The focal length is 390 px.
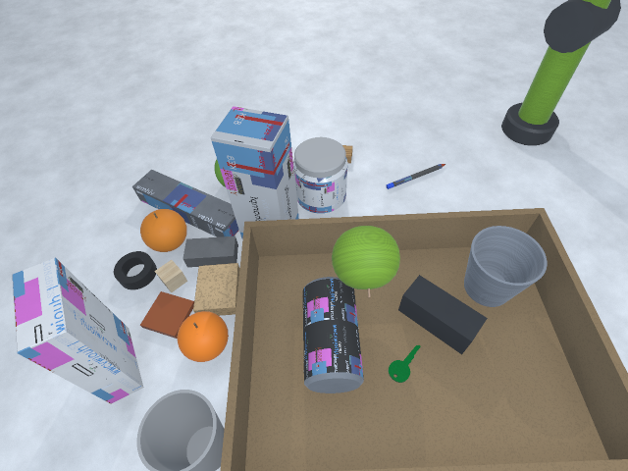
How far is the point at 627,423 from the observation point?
1.239ft

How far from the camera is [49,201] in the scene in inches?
25.86

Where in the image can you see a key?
(402, 367)

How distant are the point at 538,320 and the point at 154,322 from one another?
19.60 inches

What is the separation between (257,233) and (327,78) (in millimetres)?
480

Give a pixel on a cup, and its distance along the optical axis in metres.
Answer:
[503, 263], 0.522 metres

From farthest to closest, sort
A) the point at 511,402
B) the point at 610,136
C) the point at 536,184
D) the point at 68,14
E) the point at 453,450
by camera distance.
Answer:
the point at 68,14
the point at 610,136
the point at 536,184
the point at 511,402
the point at 453,450

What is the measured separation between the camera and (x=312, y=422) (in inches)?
17.14

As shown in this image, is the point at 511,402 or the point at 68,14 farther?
the point at 68,14

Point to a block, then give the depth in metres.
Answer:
[210,251], 0.556 metres

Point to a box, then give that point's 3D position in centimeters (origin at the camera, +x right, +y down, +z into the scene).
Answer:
(217,288), at (-13.0, 7.2, 51.9)

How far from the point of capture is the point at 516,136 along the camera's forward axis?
694 millimetres

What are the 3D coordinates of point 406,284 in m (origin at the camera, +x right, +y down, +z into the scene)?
(0.128, 0.067, 0.536)

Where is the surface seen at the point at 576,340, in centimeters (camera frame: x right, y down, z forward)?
(30.4, 12.1, 44.8)

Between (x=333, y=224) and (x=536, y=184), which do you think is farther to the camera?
(x=536, y=184)

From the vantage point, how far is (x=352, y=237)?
0.43 metres

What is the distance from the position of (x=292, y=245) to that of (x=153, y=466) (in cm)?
30.7

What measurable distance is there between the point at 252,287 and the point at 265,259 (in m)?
0.07

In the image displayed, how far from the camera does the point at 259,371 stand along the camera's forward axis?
18.56 inches

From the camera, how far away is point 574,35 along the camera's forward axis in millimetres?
547

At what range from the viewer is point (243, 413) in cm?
41.6
